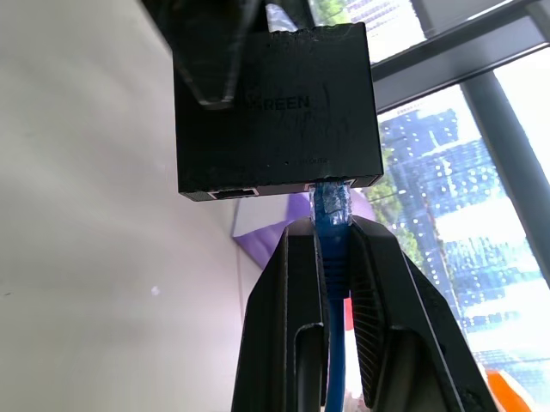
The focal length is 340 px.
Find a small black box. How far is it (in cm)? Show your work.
Pixel: (301, 124)
Opposite edges: (176, 121), (374, 103)
Size in pixels = √((374 − 176)² + (121 − 103)²) = 199 px
Actual size ≈ 5.5 cm
Depth = focal length × actual size ÷ size in pixels = 340 × 5.5 ÷ 199 = 9.4 cm
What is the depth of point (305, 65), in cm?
9.5
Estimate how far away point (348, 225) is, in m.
0.092
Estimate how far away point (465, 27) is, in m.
0.807
